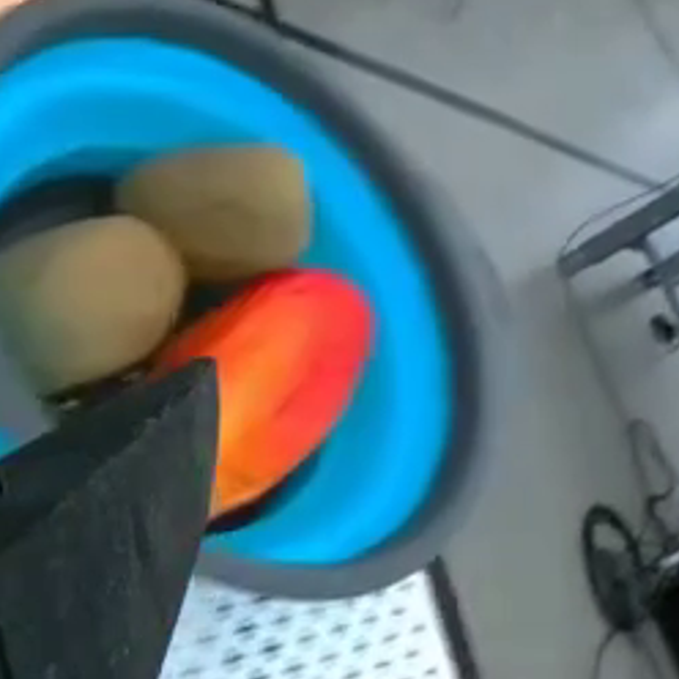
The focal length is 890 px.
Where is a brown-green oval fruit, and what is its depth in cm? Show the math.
Position in the image: (223, 198)
Edge pixels: (208, 150), (224, 278)
Span in pixels = √((224 − 208)² + (278 − 150)²) = 129 px
True span ≈ 4.5 cm
Depth = focal length × true span ÷ span in pixels = 890 × 4.5 ÷ 129 = 31.0 cm
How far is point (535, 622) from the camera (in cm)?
190.5
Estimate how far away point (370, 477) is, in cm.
29.6
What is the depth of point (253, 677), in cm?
28.6
